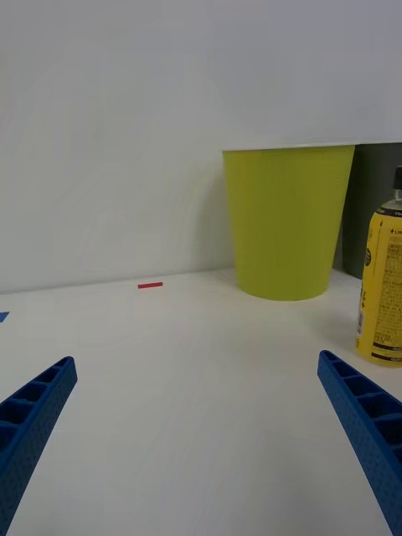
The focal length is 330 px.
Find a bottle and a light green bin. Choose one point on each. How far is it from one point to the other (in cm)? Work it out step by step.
Bottle: pixel (380, 311), depth: about 33.6 cm
Light green bin: pixel (285, 220), depth: about 46.7 cm
Gap across the image: about 13.0 cm
Depth gap = 46.7 - 33.6 = 13.1 cm
Distance = sqrt(gap across the image^2 + depth gap^2) = sqrt(13.0^2 + 13.1^2) = 18.5 cm
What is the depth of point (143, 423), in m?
0.289
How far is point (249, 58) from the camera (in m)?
0.553
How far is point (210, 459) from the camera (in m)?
0.247
